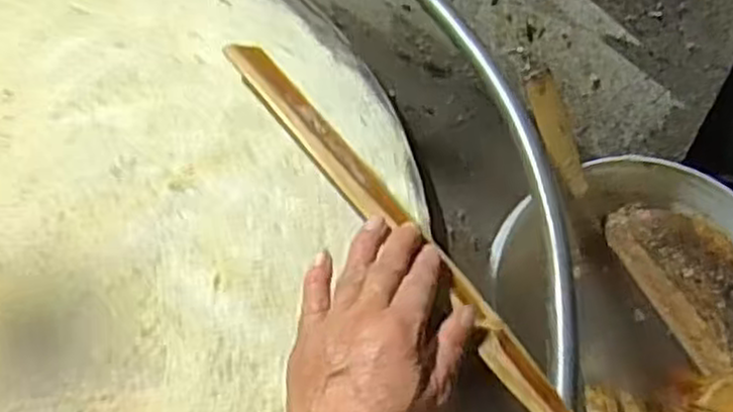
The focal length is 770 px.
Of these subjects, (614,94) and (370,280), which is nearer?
(370,280)

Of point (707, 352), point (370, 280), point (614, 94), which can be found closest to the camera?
point (370, 280)

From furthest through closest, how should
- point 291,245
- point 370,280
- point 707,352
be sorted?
point 707,352, point 291,245, point 370,280

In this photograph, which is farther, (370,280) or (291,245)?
(291,245)

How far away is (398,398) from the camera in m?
0.391

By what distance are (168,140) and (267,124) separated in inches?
2.60

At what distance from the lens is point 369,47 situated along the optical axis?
3.260 feet

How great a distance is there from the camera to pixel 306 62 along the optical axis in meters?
0.574

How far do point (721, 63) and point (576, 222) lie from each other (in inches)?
8.70

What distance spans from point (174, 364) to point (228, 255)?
2.80 inches

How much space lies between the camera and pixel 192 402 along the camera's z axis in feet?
1.580

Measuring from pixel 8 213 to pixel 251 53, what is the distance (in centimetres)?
18.3

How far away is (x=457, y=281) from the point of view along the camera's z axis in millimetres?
484

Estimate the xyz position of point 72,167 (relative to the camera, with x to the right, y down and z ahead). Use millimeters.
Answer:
(-187, -27, 555)

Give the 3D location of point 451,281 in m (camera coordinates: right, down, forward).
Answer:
(0.056, 0.046, 0.482)

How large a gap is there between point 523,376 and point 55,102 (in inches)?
14.62

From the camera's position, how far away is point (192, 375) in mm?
488

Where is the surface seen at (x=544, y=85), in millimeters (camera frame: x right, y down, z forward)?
(157, -106, 654)

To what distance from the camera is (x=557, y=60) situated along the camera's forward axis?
0.842 m

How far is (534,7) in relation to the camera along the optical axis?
80.1 centimetres

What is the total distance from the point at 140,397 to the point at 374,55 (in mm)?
612

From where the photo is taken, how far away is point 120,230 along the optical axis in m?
0.531

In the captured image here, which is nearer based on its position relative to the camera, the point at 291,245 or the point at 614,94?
the point at 291,245
